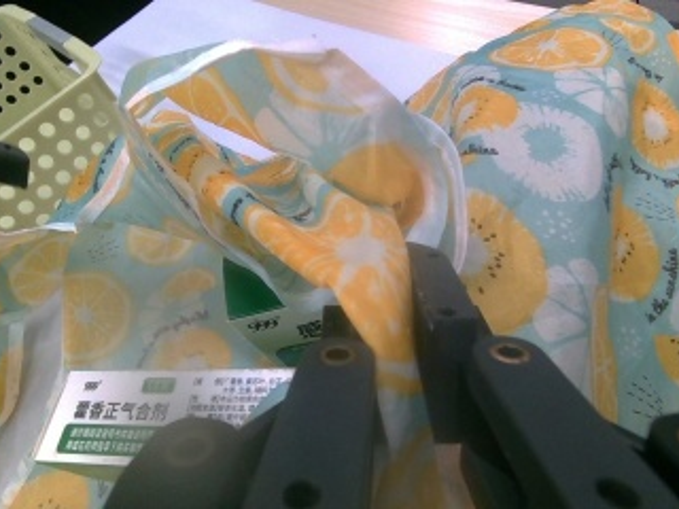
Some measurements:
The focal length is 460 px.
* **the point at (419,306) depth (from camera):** 3 inches
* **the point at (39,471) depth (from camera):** 9 inches
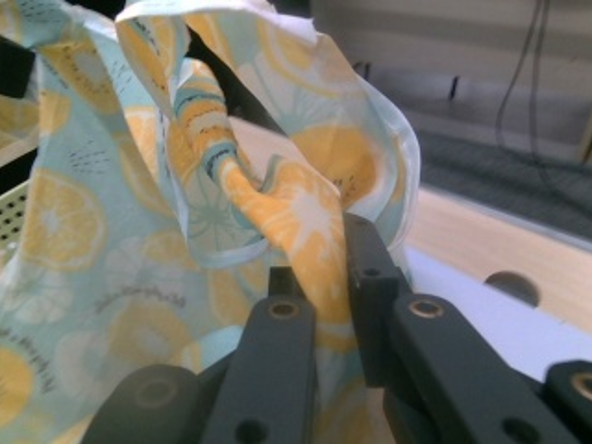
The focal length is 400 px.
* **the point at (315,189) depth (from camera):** 5 inches
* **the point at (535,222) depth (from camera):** 49 inches
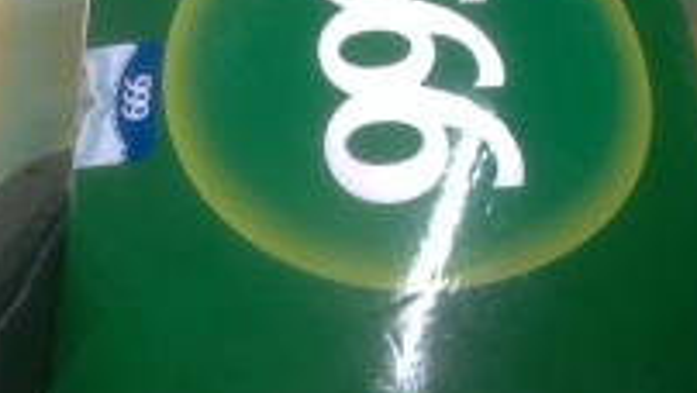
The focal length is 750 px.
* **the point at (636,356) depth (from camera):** 3 inches
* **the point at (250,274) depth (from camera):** 3 inches
